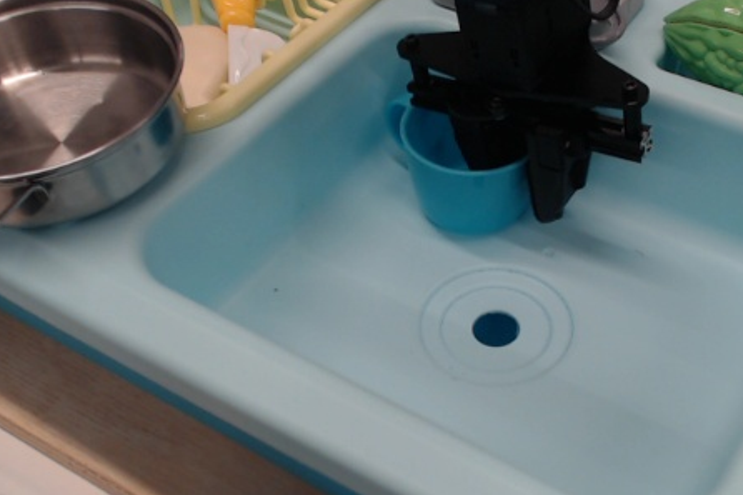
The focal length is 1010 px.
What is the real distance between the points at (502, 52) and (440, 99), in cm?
5.3
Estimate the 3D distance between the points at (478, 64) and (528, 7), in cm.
3.4
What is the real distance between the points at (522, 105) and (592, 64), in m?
0.033
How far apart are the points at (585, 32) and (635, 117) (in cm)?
4.3
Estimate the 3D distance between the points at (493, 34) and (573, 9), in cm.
3.7
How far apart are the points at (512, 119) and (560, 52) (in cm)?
3.3
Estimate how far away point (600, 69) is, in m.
0.361
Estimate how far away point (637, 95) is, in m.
0.348
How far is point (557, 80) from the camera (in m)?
0.360
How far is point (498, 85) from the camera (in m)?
0.364
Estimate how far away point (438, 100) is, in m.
0.400
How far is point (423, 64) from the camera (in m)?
0.396
